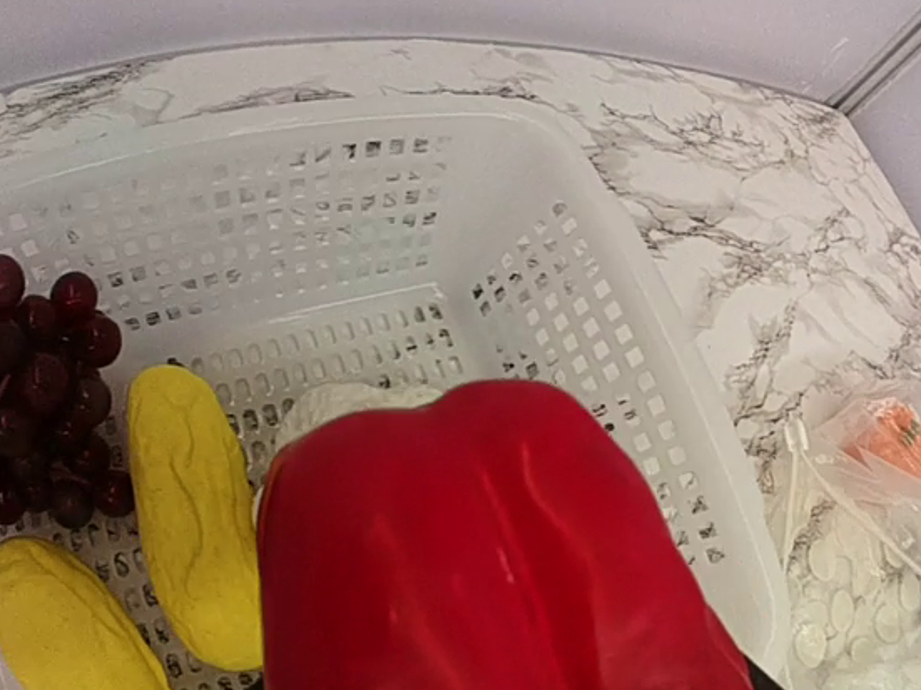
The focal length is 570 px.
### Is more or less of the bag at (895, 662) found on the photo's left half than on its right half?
Less.

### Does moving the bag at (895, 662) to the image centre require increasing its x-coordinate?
No.

